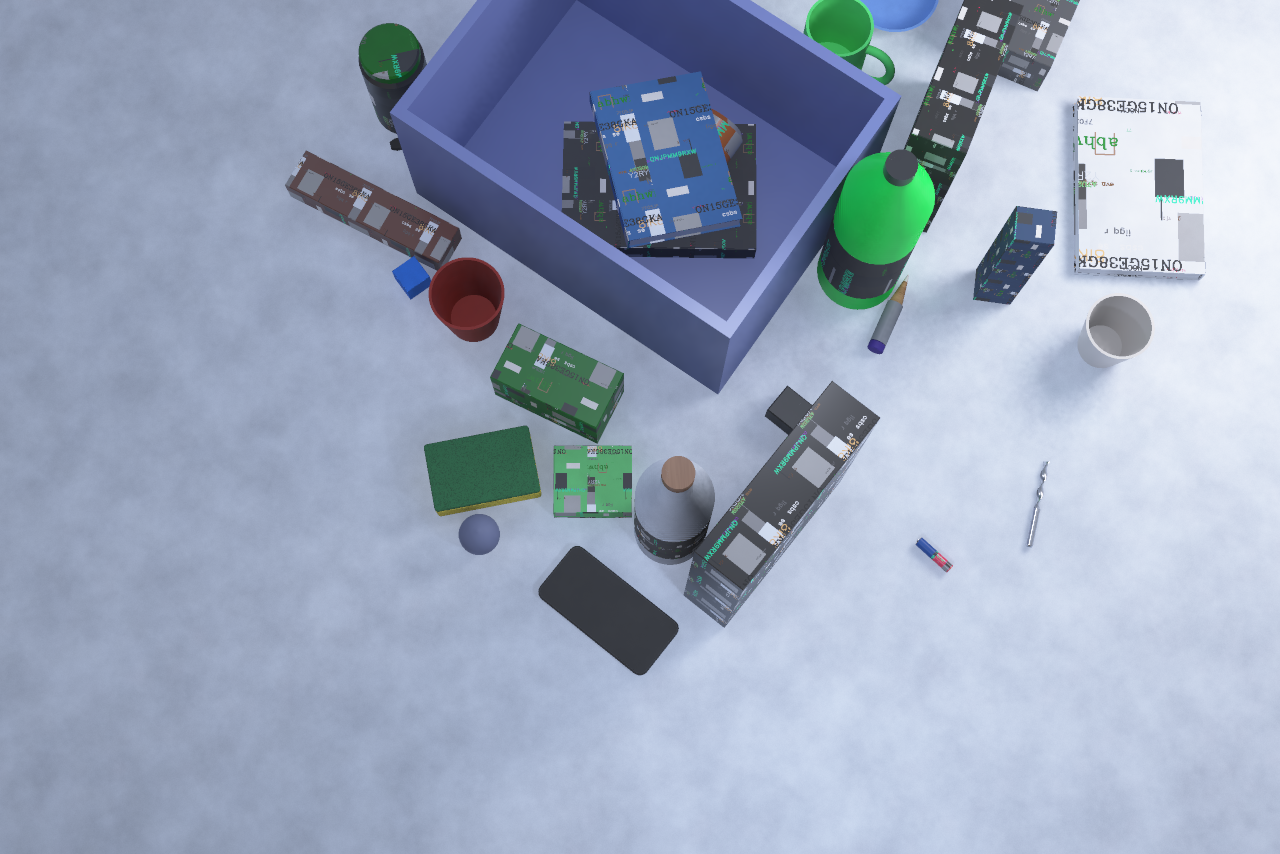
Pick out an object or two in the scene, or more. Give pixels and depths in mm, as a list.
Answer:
- marker [888,320]: 1836 mm
- box [592,482]: 1782 mm

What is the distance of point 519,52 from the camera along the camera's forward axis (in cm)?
186.7

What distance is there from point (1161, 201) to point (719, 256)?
0.485 metres

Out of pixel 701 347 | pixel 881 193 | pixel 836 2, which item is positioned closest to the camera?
pixel 881 193

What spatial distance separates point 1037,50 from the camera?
185.7 centimetres

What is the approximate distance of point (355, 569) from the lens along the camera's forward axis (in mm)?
1790

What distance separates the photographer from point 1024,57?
1.858m

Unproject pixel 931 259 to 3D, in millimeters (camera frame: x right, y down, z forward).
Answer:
(318, -183, 1871)

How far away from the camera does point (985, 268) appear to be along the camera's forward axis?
1.806 m

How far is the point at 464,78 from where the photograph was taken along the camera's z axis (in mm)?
1762

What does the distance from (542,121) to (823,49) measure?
360 millimetres

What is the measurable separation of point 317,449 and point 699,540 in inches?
16.77

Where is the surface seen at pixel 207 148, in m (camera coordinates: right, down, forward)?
(-0.478, -0.308, 1.893)

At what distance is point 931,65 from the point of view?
1.922 m

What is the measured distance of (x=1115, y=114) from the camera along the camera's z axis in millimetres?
1887

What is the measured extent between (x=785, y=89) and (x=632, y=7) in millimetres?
199

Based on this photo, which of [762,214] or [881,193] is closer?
[881,193]

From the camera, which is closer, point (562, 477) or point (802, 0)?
point (562, 477)
